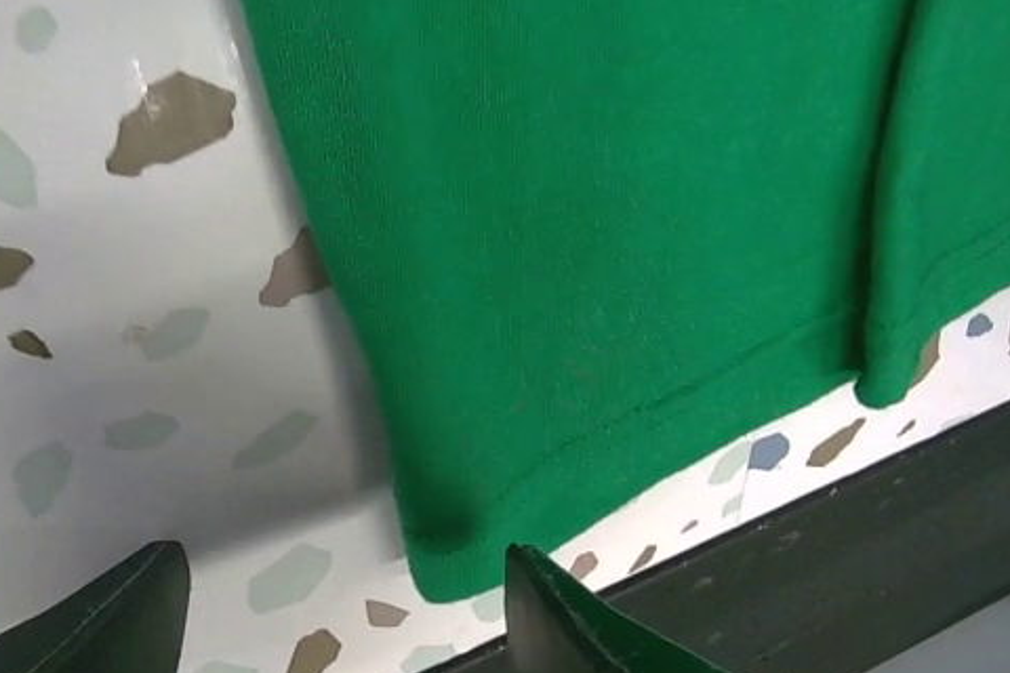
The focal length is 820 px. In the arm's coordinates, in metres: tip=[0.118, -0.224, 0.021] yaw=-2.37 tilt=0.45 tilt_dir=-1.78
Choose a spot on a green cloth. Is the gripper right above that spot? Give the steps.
Green cloth: pixel (653, 175)
Where the gripper would land: (315, 507)
Error right in the image: about 0.064 m
Error up in the image: about 0.059 m
Image right, in the arm's axes = (cos(yaw), sin(yaw)) = (cos(-2.37), sin(-2.37)) = (-0.717, -0.697)
Image up, in the arm's axes = (-sin(yaw), cos(yaw)) = (0.697, -0.717)
Move = error right * image right + error up * image up = 0.064 * (-0.717, -0.697) + 0.059 * (0.697, -0.717) = (-0.005, -0.087) m
Target = tip + move = (0.118, -0.224) + (-0.005, -0.087) = (0.113, -0.311) m
Length of the move = sqrt((-0.005)^2 + (-0.087)^2) = 0.087 m
Lined up (within 0.02 m)? 0.087 >= 0.02, so no
